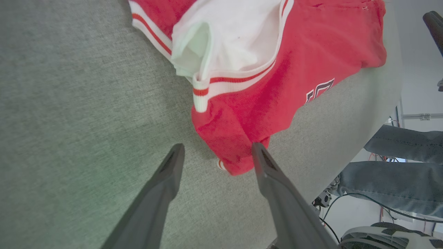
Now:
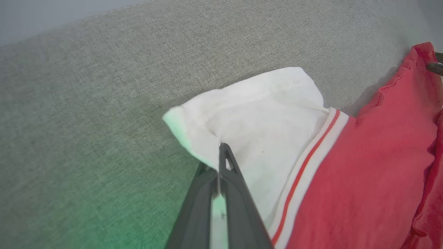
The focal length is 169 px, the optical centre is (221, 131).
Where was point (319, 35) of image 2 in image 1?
out of view
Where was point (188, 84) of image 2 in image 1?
out of view
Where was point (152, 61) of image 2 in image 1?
out of view
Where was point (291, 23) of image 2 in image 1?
out of view
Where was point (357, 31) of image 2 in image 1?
out of view
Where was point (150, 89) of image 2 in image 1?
out of view
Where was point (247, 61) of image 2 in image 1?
out of view
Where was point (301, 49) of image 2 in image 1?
out of view
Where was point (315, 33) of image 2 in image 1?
out of view
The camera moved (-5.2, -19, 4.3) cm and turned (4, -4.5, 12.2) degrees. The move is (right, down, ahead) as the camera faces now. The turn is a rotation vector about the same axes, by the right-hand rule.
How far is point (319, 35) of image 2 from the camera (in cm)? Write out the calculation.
Match in image 1: out of view, so can't triangulate
Depth by eye ≈ 21.9 cm
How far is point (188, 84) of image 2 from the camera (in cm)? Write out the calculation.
Match in image 1: out of view, so can't triangulate
Depth by eye ≈ 13.8 cm
